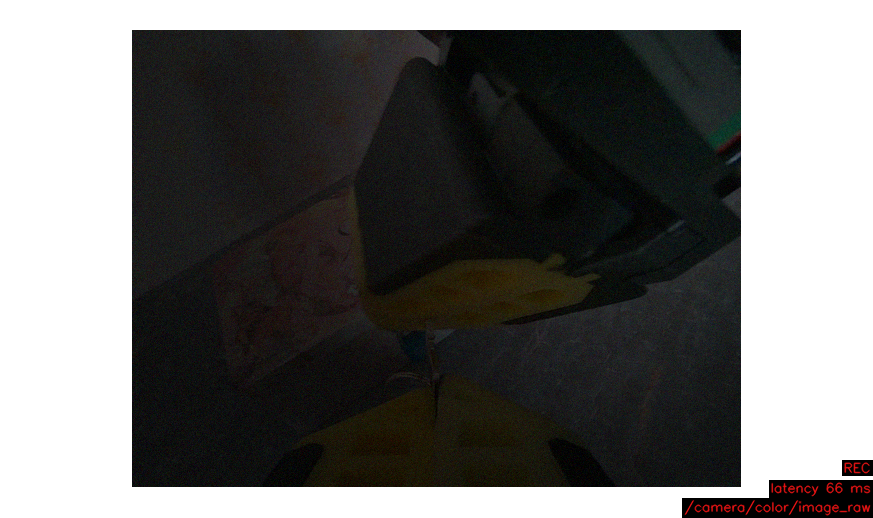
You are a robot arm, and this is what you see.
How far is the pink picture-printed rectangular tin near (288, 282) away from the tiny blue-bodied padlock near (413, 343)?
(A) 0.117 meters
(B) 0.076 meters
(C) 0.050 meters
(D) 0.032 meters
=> (A) 0.117 meters
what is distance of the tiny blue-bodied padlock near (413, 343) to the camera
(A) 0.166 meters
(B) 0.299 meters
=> (B) 0.299 meters
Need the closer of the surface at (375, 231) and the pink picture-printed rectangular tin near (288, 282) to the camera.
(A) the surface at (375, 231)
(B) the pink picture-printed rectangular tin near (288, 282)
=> (A) the surface at (375, 231)
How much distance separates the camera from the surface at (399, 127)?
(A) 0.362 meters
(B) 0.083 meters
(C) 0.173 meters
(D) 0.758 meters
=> (B) 0.083 meters
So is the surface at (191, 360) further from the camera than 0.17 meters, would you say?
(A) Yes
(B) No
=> (A) Yes
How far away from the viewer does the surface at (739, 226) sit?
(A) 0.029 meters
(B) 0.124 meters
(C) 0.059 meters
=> (C) 0.059 meters
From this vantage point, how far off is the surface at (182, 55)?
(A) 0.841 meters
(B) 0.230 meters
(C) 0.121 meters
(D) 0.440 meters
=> (D) 0.440 meters
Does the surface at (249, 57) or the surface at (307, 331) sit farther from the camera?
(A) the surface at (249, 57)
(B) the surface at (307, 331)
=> (A) the surface at (249, 57)
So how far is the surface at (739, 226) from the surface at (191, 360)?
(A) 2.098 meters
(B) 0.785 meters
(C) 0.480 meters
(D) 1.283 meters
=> (C) 0.480 meters
